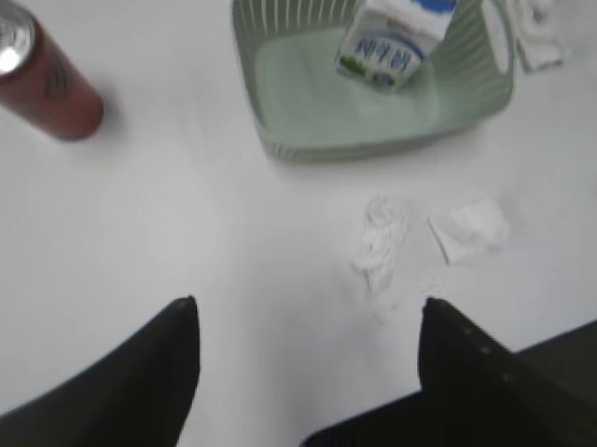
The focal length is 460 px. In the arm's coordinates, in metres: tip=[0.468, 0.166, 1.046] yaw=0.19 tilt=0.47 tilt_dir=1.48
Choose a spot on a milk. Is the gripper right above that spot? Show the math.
Milk: pixel (392, 42)
Going straight down, the gripper lands at: (259, 277)
Gap right in the image ≈ 0.095 m
Gap up in the image ≈ 0.185 m
Image right, in the arm's axes = (cos(yaw), sin(yaw)) = (cos(0.19), sin(0.19)) = (0.982, 0.189)
Image up, in the arm's axes = (-sin(yaw), cos(yaw)) = (-0.189, 0.982)
Move = gap right * image right + gap up * image up = 0.095 * (0.982, 0.189) + 0.185 * (-0.189, 0.982) = (0.058, 0.200) m
Goal = tip + move = (0.468, 0.166) + (0.058, 0.200) = (0.526, 0.366) m
Length of the move = sqrt(0.058^2 + 0.200^2) = 0.208 m
Lined up (within 0.02 m)? 0.208 >= 0.02, so no
